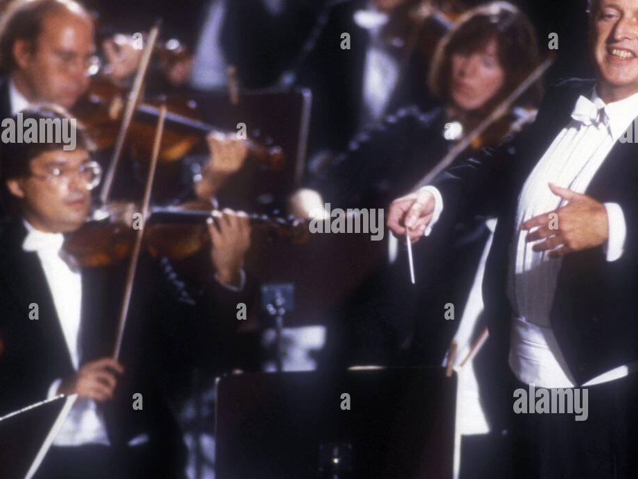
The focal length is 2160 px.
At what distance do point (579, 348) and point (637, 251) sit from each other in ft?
1.03

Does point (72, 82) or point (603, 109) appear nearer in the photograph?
point (603, 109)

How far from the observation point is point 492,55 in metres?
6.31

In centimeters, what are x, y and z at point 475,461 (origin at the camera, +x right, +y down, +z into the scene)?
(44, 62, 605)

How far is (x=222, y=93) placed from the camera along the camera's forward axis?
6644mm

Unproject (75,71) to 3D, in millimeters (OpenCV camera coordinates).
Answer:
(-750, -517, 6682)

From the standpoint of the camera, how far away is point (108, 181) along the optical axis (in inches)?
252

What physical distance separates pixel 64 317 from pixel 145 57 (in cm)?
96

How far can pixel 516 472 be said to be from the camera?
5.74 metres

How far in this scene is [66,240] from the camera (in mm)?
6162

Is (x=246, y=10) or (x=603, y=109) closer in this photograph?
(x=603, y=109)

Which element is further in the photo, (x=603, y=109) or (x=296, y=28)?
(x=296, y=28)

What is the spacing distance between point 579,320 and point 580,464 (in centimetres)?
38

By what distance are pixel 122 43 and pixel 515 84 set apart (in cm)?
128

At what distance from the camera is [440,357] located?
604 centimetres

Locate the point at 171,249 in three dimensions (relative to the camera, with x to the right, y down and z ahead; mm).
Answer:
(-421, 30, 6182)

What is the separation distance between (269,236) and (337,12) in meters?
0.96

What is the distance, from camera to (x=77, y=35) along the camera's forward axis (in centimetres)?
675

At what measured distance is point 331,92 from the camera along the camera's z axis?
22.0 ft

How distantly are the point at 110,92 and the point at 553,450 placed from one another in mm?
1909

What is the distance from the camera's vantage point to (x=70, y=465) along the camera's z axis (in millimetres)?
6040
